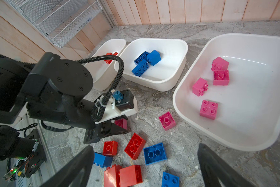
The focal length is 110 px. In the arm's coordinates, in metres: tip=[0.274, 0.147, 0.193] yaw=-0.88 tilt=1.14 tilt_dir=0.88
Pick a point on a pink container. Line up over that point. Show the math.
Pink container: pixel (262, 104)
Where the gripper would land: (174, 163)
Error right in the picture ≈ 0.200 m
Error up in the picture ≈ 0.093 m
Picture right, in the arm's axes = (cos(yaw), sin(yaw)) = (cos(-0.88), sin(-0.88)) = (0.637, -0.771)
Picture up, in the arm's axes = (-sin(yaw), cos(yaw)) = (0.771, 0.637)
Move = error right · picture right + error up · picture up = 0.200 · (0.637, -0.771) + 0.093 · (0.771, 0.637) = (0.199, -0.095) m
Goal = tip + move = (0.274, 0.147) + (0.199, -0.095) = (0.473, 0.052) m
Length of the move = √(0.199² + (-0.095)²) = 0.221 m
Lined up before the move (within 0.02 m)? 0.221 ≥ 0.02, so no
